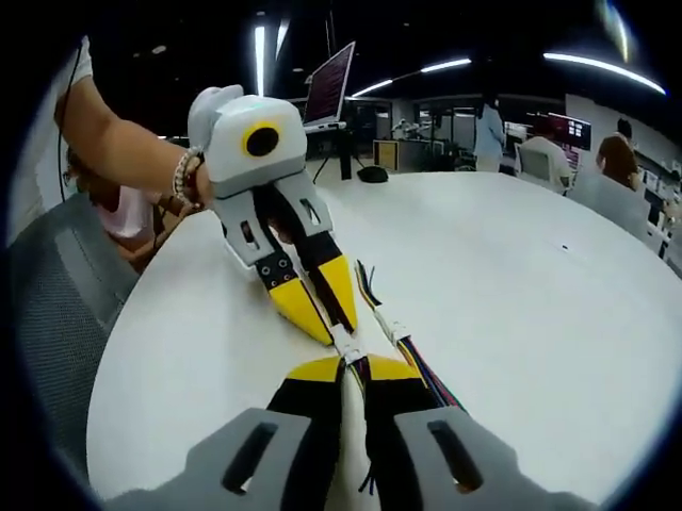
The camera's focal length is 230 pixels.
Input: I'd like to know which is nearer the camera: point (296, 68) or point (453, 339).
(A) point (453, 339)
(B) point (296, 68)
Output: A
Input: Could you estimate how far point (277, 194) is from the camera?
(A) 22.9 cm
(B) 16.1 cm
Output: B
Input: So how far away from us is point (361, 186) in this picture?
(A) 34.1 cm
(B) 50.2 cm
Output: B
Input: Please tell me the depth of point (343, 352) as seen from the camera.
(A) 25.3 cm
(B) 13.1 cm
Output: B
